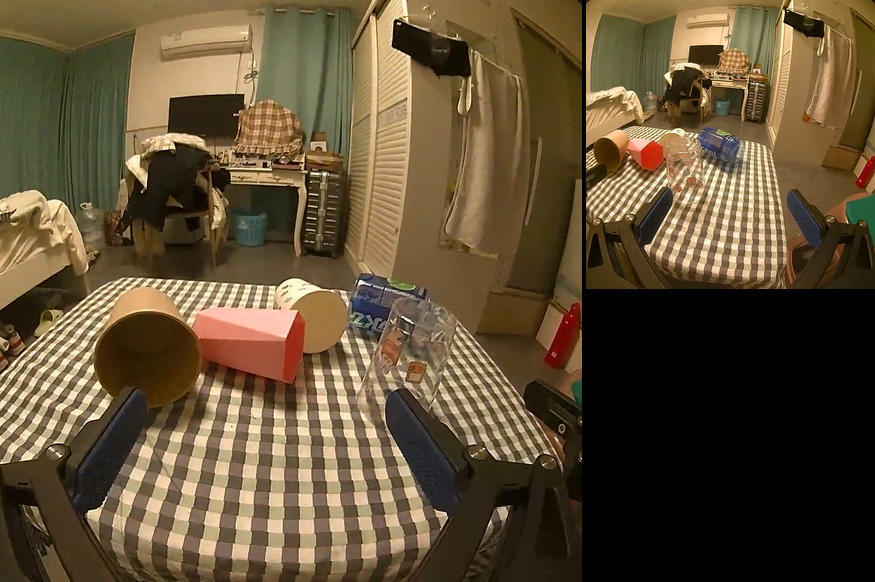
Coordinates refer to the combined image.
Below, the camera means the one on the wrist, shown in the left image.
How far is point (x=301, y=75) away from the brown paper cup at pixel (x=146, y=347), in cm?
285 centimeters.
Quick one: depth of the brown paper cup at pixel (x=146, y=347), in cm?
26 centimeters.
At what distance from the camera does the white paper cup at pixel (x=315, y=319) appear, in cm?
30 centimeters.
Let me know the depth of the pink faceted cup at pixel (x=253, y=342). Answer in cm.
24 centimeters.
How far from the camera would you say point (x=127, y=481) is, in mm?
141 millimeters.
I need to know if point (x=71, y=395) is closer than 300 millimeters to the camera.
Yes.
